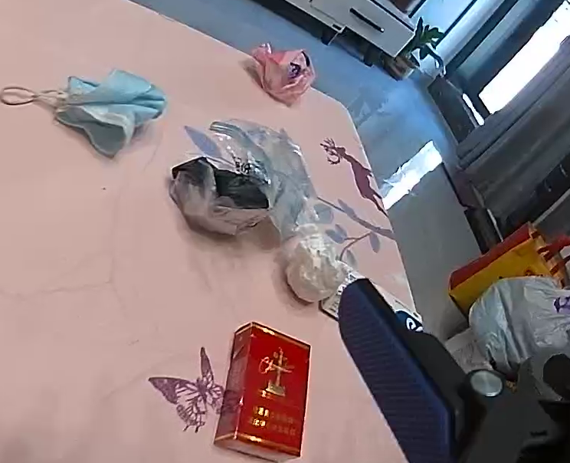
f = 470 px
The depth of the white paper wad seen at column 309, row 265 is 38.1 centimetres.
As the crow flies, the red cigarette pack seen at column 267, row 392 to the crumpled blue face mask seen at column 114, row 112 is 23.2 centimetres.
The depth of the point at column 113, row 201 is 33.0 centimetres.
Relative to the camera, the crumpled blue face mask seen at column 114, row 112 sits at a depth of 32.8 centimetres.
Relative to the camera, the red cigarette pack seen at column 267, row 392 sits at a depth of 31.0 centimetres.
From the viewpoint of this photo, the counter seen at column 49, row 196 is 29.4 centimetres away.
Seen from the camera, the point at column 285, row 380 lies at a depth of 32.4 centimetres.
